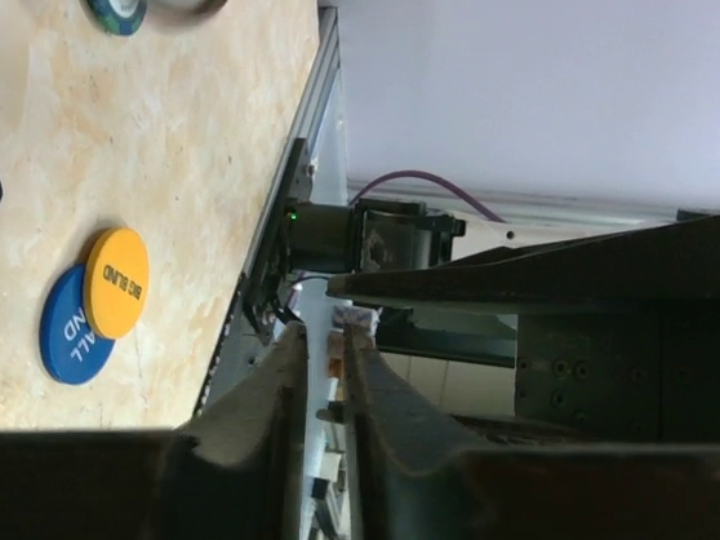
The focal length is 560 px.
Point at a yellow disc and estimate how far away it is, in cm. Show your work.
Pixel: (115, 283)
Opposite edges: (116, 229), (116, 337)
Apparent span = 337 - 229 = 108 px
Real span ≈ 4.6 cm
Depth = focal length * real span / apparent span = 560 * 4.6 / 108 = 23.9 cm
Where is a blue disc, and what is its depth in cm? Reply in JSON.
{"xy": [76, 350], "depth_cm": 21.7}
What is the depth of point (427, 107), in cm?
74.9
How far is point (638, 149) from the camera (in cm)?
73.6
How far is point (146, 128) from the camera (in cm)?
26.0
